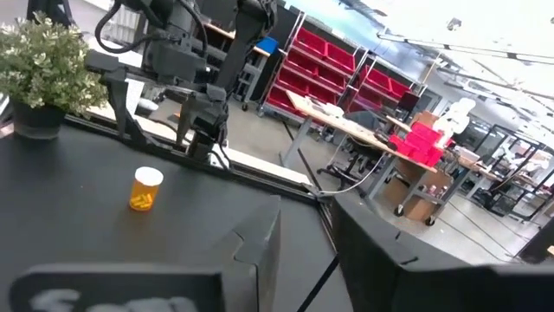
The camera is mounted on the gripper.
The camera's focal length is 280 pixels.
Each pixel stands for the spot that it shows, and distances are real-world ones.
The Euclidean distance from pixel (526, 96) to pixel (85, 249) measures 616 cm.
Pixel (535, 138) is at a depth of 464 cm.
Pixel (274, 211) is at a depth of 9 cm.
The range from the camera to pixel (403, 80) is 487 cm.
